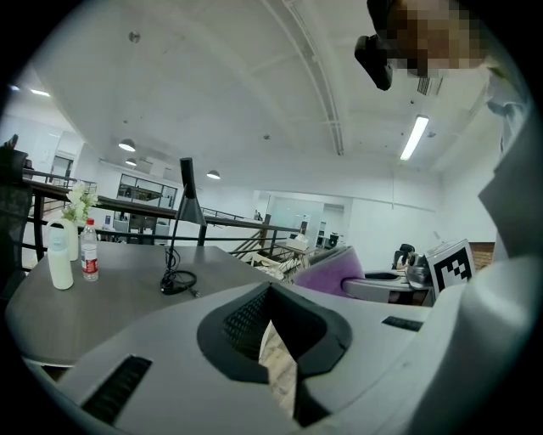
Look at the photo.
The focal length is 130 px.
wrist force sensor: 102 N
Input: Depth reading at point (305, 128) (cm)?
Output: 278 centimetres
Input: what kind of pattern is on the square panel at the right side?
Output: It has a blocky black and white pattern, like a fiducial marker.
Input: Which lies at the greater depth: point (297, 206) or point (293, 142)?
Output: Point (297, 206)
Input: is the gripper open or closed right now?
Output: Can't tell, no gripper fingers are clearly identifiable in this view.
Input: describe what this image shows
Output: A fisheye view of a bright office-like space with a grey table holding bottles, white flowers and a black lamp-like stand, a purple object further back, a grey device with a dark opening in the foreground, and a person with a blurred face at the upper right.
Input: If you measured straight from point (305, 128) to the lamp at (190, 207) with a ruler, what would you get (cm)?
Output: 340 centimetres
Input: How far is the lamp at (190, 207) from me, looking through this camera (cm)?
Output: 44 centimetres
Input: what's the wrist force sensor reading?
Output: 102 N
